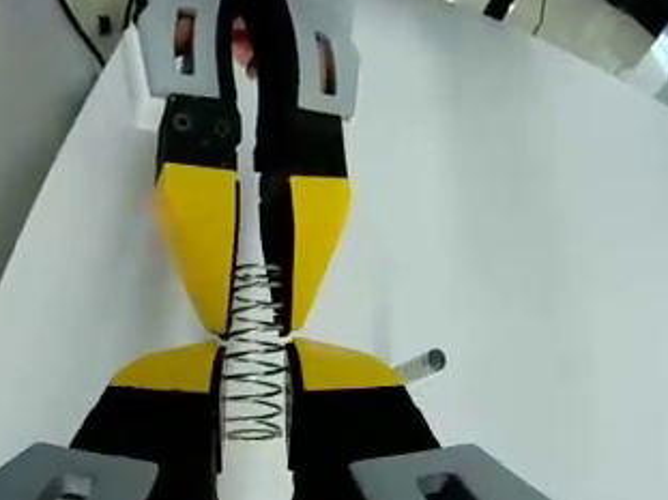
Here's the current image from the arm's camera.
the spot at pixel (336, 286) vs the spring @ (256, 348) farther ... spot at pixel (336, 286)
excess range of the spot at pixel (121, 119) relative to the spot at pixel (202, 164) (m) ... 0.150
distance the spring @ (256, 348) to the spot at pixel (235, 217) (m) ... 0.037
